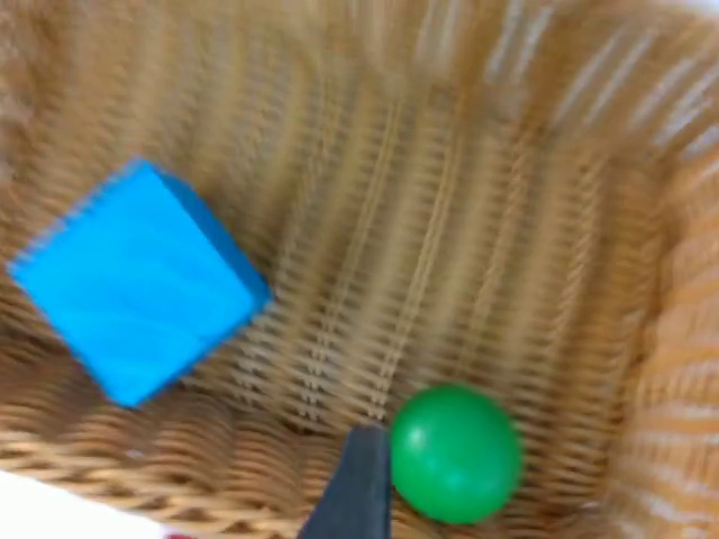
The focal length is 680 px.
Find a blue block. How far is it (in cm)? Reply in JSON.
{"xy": [140, 280], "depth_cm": 19.6}
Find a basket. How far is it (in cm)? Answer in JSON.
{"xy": [467, 188], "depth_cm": 25.4}
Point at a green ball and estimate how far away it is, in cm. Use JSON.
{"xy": [455, 442], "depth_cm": 22.4}
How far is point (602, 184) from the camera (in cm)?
25.4
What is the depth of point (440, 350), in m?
0.253
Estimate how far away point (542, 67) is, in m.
0.225
